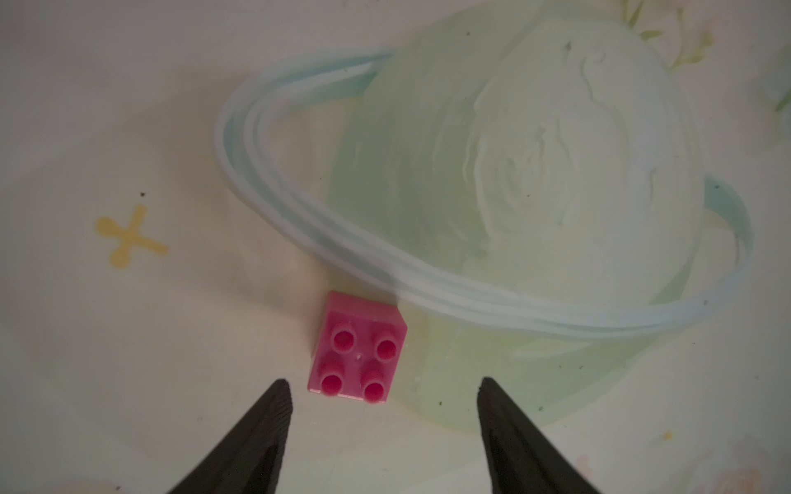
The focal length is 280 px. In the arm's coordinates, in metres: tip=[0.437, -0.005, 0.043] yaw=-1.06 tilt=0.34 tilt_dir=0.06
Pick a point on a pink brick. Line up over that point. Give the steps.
Pink brick: at (357, 348)
Where the gripper would land: (383, 374)
Error right in the picture ≈ -0.009 m
Error up in the picture ≈ 0.010 m
Picture right, in the arm's axes = (cos(yaw), sin(yaw)) = (cos(-1.06), sin(-1.06)) = (0.489, -0.872)
Picture up, in the arm's axes = (-sin(yaw), cos(yaw)) = (0.872, 0.489)
Move = error right · picture right + error up · picture up = -0.009 · (0.489, -0.872) + 0.010 · (0.872, 0.489) = (0.004, 0.013) m
New position = tip + move = (0.437, -0.005) + (0.004, 0.013) = (0.441, 0.008) m
Length of the move = √(0.004² + 0.013²) = 0.014 m
Lined up before moving (within 0.02 m)? 0.014 < 0.02, so yes
